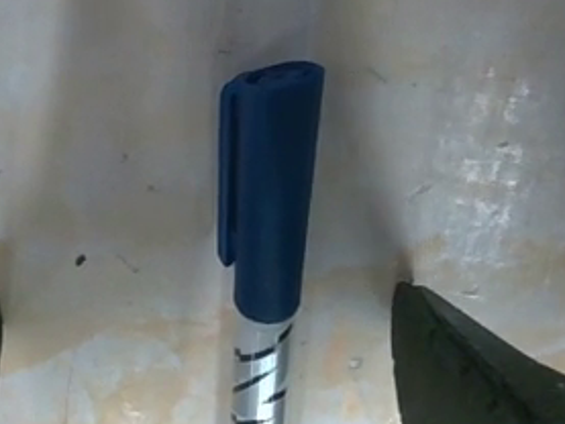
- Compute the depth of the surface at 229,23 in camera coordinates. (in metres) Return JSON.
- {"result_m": 0.127}
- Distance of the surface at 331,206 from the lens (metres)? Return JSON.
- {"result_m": 0.143}
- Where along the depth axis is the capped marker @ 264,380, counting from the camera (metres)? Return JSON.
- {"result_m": 0.147}
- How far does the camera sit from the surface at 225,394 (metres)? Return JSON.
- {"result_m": 0.162}
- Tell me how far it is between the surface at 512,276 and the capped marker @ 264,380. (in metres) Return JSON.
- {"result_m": 0.045}
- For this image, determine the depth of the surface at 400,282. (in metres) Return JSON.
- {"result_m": 0.151}
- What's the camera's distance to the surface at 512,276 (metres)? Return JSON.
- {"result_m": 0.152}
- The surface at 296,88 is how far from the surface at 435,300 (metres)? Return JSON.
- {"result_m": 0.040}
